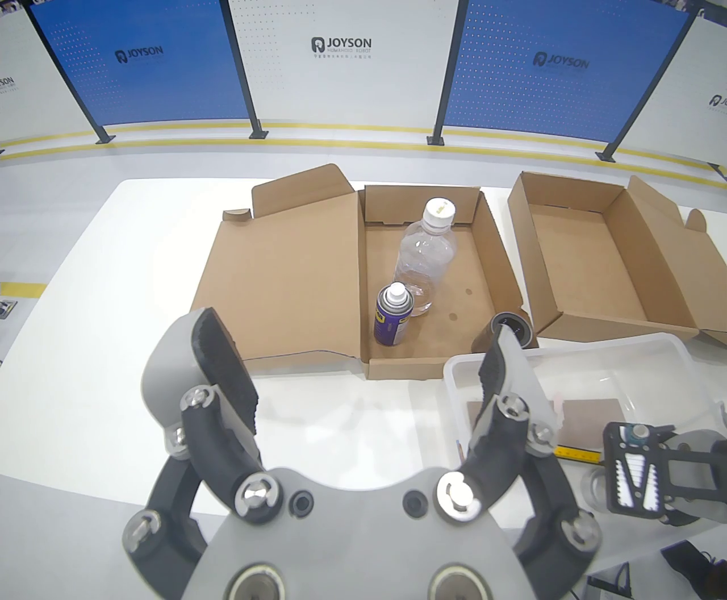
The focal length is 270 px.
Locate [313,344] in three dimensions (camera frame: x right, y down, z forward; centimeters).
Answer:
(-5.5, 4.1, 34.1)

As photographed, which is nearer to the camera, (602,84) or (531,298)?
(531,298)

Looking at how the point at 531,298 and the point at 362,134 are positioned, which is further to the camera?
the point at 362,134

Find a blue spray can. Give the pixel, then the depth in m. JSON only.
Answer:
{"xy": [392, 311], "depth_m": 0.316}

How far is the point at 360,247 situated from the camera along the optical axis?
1.415ft

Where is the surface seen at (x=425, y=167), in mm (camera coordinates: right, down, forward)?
(507, -1082, 2017)

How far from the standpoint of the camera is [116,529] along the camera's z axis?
0.281 metres

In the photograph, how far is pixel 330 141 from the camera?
218.1cm

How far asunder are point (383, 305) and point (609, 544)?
1.228ft

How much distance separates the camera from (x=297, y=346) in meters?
0.347

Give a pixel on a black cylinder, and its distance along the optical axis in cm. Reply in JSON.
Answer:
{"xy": [519, 325], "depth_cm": 33.6}

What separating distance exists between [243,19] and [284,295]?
2339 mm

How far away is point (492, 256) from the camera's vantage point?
16.97 inches

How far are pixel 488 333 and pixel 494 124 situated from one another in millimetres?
2497

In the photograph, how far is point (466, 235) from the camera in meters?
0.503

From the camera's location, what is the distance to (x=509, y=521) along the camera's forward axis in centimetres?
28.9

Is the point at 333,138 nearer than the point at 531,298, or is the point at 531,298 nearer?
the point at 531,298

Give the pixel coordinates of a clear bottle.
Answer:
(427, 254)

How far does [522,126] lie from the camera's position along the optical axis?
2.083m

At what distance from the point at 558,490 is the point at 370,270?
41.2 centimetres
